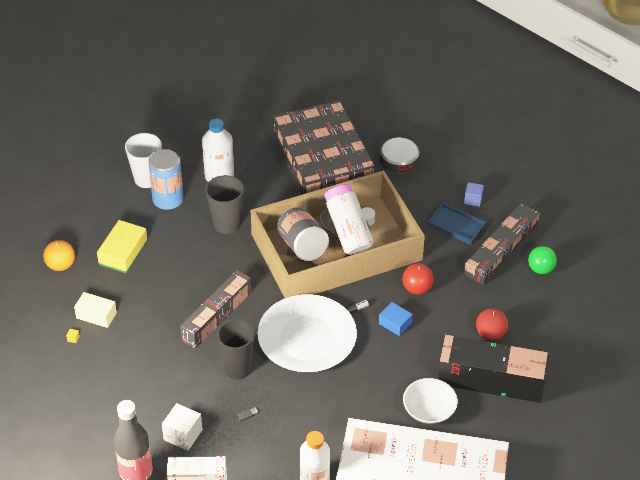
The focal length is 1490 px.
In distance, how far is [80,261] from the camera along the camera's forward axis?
3065mm

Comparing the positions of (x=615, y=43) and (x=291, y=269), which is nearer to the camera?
(x=291, y=269)

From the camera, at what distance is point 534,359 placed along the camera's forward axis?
2808 millimetres

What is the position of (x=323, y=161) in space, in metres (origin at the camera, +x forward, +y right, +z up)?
(3.174, 0.007, 0.167)

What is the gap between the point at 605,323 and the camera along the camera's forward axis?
2964mm

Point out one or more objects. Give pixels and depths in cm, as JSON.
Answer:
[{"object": "cup", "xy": [225, 202], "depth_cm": 303.1}, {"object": "block", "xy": [395, 318], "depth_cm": 293.3}]

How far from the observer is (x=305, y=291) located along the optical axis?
2992mm

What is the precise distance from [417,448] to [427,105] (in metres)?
0.970

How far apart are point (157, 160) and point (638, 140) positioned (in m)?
1.069

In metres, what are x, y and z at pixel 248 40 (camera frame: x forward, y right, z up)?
(3.534, -0.169, 0.472)

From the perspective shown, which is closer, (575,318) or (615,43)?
(575,318)

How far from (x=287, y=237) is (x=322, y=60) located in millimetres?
648

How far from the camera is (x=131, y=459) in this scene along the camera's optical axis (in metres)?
2.603

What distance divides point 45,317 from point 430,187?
864mm

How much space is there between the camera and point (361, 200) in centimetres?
317.0

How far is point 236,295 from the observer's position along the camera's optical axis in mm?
2961

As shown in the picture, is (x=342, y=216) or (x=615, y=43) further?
(x=615, y=43)

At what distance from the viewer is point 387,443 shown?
2707 millimetres
